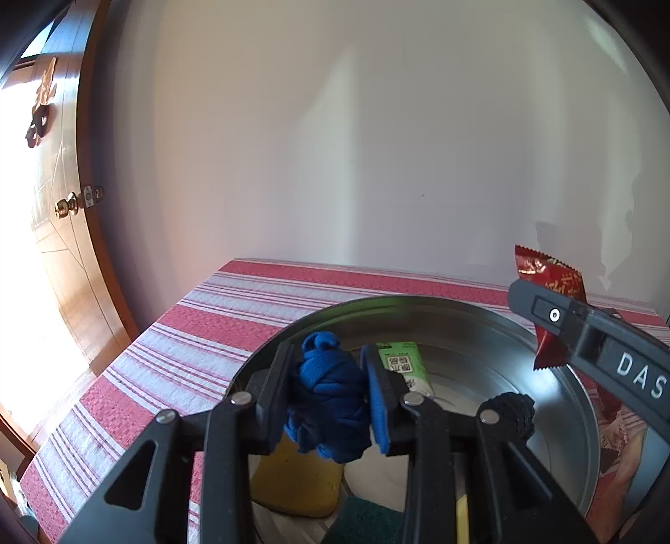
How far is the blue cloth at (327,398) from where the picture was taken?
Roughly 98mm.
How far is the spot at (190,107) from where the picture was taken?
Roughly 392mm.
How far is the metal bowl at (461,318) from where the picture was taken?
Roughly 224mm.
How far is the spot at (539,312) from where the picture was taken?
Roughly 91mm.
